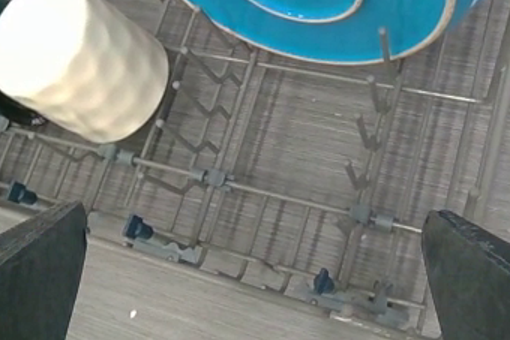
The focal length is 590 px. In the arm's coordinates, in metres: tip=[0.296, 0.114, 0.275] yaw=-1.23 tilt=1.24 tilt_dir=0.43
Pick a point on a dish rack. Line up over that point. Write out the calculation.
Dish rack: at (284, 180)
Where the gripper would land: (327, 287)
Gap right in the picture ≈ -0.045 m
Gap up in the picture ≈ 0.090 m
Picture right, in the arm's axes = (cos(yaw), sin(yaw)) = (cos(-1.23), sin(-1.23)) = (0.334, -0.942)
Picture up, in the arm's axes = (-sin(yaw), cos(yaw)) = (0.942, 0.334)
Move = gap right · picture right + gap up · picture up = -0.045 · (0.334, -0.942) + 0.090 · (0.942, 0.334) = (0.070, 0.072) m
Goal = tip + move = (0.296, 0.114) + (0.070, 0.072) = (0.366, 0.186) m
Length of the move = √(0.070² + 0.072²) = 0.100 m
Lined up before moving (within 0.02 m)? 0.100 ≥ 0.02, so no
